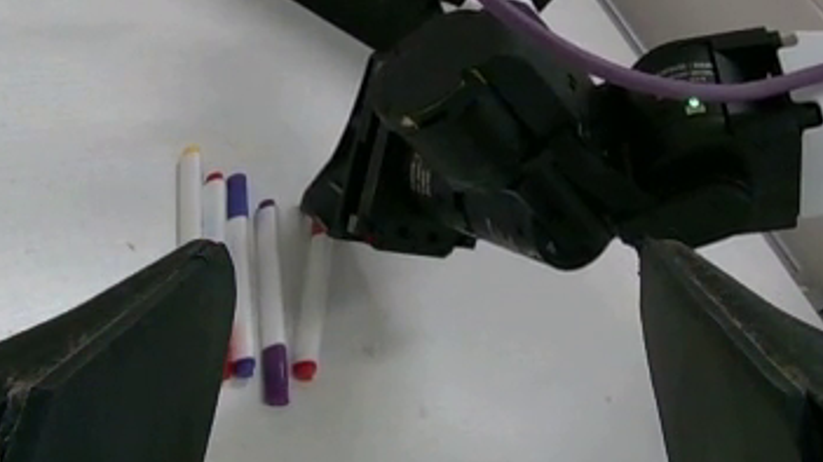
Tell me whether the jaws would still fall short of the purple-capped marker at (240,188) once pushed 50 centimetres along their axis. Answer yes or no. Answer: No.
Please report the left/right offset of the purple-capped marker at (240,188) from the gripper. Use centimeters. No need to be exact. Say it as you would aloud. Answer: Left: twelve centimetres.
